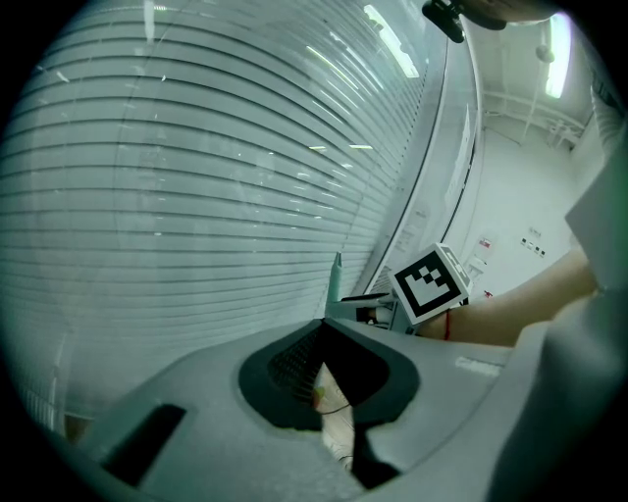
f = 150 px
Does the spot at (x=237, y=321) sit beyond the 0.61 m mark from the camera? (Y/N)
N
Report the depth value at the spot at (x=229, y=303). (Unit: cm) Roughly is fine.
about 22 cm
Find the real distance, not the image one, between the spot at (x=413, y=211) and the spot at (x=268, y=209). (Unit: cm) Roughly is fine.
about 53 cm
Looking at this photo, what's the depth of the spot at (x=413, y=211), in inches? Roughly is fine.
about 20 in
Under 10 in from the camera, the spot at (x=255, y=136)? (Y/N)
Y
